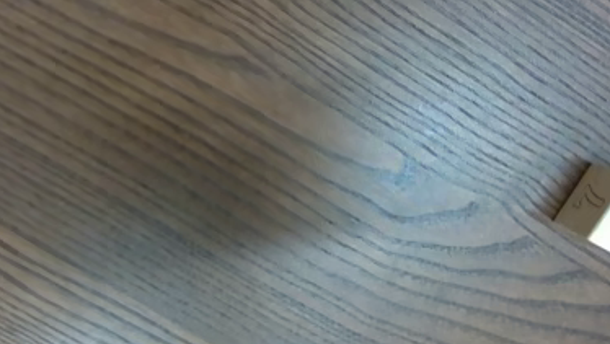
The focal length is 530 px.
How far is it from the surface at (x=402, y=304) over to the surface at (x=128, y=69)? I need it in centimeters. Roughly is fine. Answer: 16 centimeters
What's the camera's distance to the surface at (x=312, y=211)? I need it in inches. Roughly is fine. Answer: Looks like 9 inches.
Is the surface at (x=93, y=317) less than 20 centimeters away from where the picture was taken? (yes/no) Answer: No.
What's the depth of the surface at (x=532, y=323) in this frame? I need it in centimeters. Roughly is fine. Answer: Estimated at 25 centimeters.
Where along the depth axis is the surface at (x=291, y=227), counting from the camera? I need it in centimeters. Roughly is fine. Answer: Somewhere near 24 centimeters.
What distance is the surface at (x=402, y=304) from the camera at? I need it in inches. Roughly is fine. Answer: Roughly 10 inches from the viewpoint.
